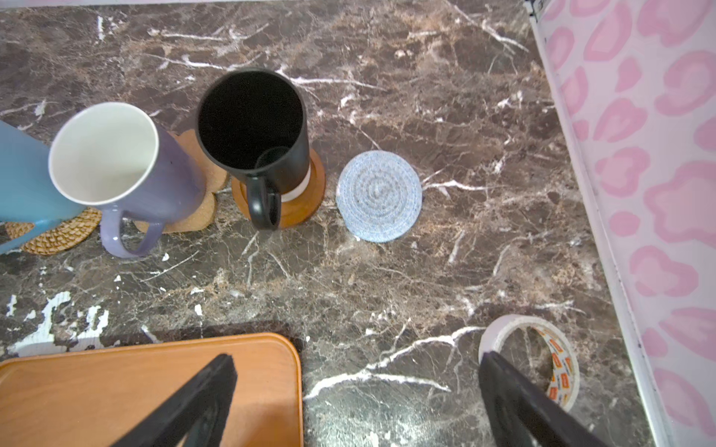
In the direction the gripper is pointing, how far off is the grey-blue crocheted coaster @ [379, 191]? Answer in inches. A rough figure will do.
9 inches.

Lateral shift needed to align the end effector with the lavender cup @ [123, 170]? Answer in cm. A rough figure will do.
Left by 25 centimeters.

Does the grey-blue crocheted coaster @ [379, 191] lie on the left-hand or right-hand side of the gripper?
Right.

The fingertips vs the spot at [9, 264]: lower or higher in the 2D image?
Lower.

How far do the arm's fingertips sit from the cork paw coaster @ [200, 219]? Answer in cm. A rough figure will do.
27 centimeters.

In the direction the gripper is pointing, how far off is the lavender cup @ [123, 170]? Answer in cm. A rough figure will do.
20 centimeters.

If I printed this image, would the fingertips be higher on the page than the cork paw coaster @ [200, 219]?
No.

